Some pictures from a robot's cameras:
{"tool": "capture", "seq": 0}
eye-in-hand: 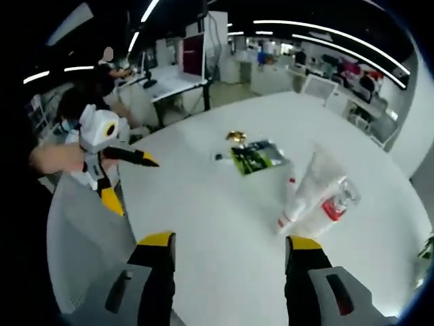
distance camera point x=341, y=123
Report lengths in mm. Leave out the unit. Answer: 622
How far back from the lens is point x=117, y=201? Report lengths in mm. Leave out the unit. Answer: 166
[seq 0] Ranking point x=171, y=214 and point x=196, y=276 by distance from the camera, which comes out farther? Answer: point x=171, y=214
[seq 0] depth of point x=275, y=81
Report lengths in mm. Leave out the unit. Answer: 2194
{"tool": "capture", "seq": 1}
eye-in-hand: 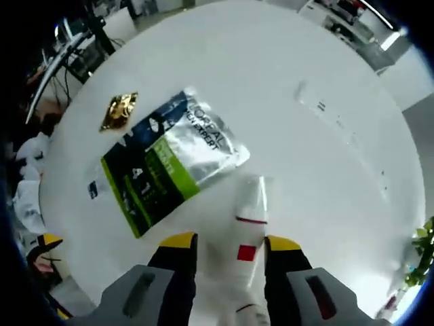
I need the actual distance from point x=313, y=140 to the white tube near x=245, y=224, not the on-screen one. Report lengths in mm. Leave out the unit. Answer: 133
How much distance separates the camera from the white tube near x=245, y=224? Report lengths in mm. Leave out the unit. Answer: 138
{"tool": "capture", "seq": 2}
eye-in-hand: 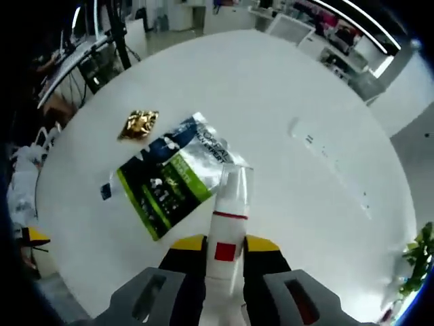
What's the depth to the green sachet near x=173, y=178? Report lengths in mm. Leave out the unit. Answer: 179
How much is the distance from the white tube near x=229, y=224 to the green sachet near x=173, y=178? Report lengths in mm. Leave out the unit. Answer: 110
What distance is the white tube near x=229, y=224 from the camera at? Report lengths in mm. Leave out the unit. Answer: 100
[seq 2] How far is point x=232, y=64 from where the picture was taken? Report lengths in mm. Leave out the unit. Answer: 292
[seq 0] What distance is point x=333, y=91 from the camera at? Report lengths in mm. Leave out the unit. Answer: 1208
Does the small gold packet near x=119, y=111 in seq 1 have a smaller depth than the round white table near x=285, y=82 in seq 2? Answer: yes
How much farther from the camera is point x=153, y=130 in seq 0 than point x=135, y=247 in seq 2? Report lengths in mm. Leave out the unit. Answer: 1459
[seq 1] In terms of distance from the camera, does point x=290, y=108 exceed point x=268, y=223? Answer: yes
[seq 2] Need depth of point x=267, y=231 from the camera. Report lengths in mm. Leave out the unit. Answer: 172
